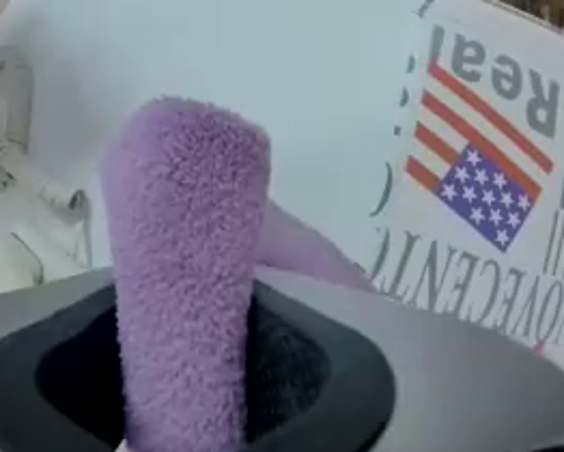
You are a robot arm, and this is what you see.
depth at the spot at pixel [242, 80] - 7 in
the cloth @ [188, 265] distance from lens - 3 in
range to the spot at pixel [481, 212] - 6 in
camera-to-spot at pixel [26, 85] distance - 7 in
